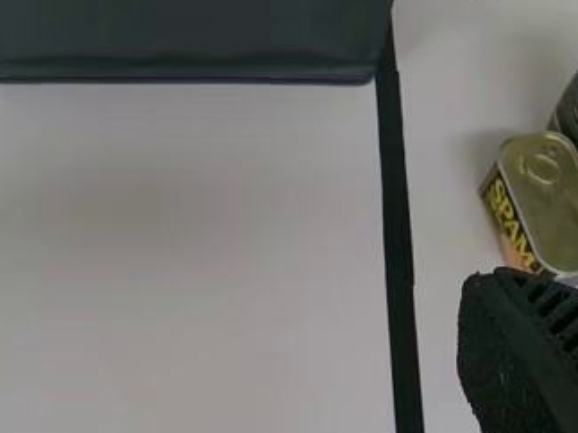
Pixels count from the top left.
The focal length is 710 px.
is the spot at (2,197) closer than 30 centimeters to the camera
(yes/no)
no

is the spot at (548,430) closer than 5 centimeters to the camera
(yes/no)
no

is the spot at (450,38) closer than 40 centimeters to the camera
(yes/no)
no

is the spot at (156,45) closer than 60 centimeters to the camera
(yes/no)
yes

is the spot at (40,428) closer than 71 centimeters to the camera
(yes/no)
yes

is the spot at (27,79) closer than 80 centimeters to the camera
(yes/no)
yes

